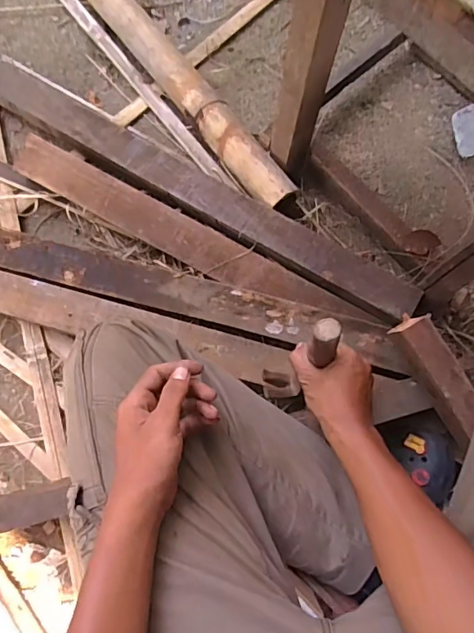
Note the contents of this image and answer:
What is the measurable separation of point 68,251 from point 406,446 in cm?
55.2

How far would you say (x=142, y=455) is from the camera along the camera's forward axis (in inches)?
15.31

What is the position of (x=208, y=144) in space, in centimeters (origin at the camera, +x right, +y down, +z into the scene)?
(-4.6, -27.9, 78.9)

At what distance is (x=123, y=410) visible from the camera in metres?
0.423

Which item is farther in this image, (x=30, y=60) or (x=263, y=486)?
(x=30, y=60)

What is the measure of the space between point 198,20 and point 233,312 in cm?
61.4

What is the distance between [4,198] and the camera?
773mm

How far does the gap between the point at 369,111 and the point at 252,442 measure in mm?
638

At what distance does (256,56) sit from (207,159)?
0.236m

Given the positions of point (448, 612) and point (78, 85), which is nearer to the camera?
point (448, 612)

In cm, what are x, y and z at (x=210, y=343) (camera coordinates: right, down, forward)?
(-3.8, 3.9, 69.1)

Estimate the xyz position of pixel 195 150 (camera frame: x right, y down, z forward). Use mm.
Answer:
(-69, -279, 816)

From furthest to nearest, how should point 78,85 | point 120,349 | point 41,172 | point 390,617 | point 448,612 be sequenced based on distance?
point 78,85, point 41,172, point 120,349, point 390,617, point 448,612

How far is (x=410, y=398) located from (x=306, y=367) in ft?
0.530

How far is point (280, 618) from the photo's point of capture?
0.393m

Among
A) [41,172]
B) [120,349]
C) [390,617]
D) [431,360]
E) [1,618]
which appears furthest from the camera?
[41,172]

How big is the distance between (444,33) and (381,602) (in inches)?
18.97

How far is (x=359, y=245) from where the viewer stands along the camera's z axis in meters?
0.800

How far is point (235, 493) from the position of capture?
18.88 inches

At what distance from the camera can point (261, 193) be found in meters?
0.747

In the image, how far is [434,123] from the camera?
0.862 m

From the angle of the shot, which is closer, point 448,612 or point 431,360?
point 448,612

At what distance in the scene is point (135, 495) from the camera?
37.9 cm
